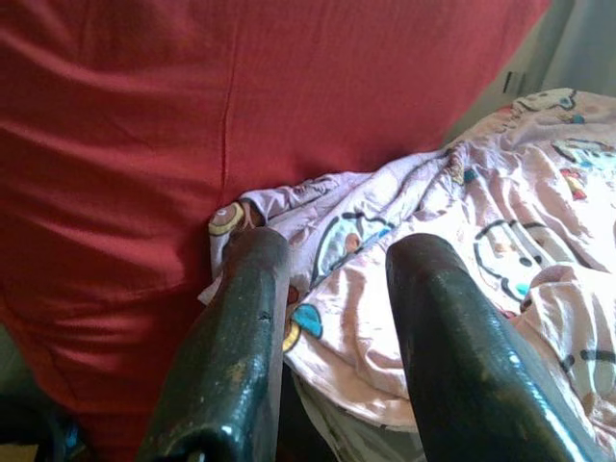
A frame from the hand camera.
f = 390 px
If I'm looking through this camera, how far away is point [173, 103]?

15.1 in, roughly.

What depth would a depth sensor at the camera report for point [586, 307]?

That's 16.3 in.

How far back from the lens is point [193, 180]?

Estimated at 18.7 in.

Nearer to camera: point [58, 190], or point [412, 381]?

Point [412, 381] is the nearer one.

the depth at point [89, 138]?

I'd say 14.0 in.

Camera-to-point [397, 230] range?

Roughly 24.3 in from the viewpoint.

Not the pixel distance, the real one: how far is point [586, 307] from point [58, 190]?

It comes to 21.9 in.

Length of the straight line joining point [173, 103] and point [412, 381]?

14.8 in

